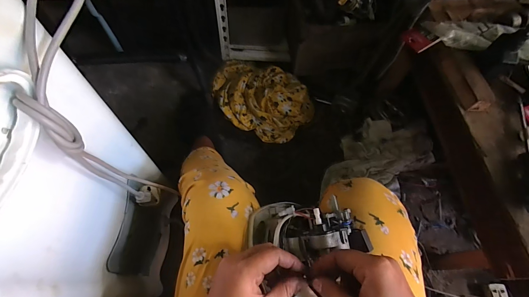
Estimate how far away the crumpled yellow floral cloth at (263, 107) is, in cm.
89.2
